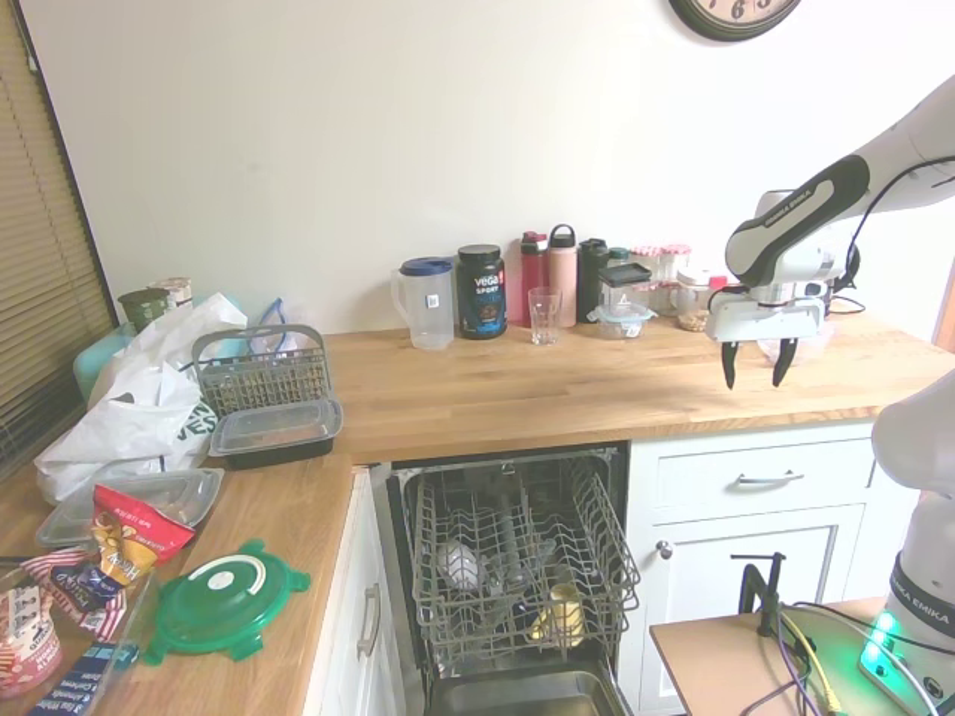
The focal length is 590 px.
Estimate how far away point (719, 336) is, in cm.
102.3
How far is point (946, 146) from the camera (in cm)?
62.4
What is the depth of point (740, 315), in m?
1.014
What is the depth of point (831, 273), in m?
0.878
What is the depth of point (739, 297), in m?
1.013
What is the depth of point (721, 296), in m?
1.011
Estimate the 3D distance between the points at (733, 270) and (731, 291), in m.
0.125
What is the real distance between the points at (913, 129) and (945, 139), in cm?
4.2
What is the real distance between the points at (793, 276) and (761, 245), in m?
0.080
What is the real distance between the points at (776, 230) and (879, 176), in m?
0.142
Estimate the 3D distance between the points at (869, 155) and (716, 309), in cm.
35.3
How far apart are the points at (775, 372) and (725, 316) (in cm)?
17.1
